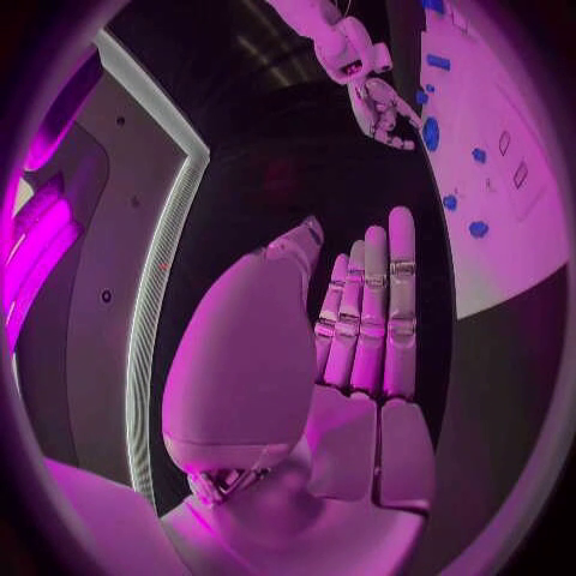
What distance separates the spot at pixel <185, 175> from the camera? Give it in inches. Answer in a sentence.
Seen from the camera, the spot at pixel <185, 175> lies at a depth of 36.7 in.
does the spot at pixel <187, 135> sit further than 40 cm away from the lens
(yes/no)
Yes.
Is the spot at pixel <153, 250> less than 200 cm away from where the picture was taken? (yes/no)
Yes.
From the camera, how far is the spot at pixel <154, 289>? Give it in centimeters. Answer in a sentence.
The depth of the spot at pixel <154, 289> is 82.6 cm.
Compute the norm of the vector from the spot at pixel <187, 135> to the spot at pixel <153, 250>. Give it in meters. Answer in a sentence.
In the real scene, the spot at pixel <187, 135> and the spot at pixel <153, 250> are separated by 0.756 m, point to point.
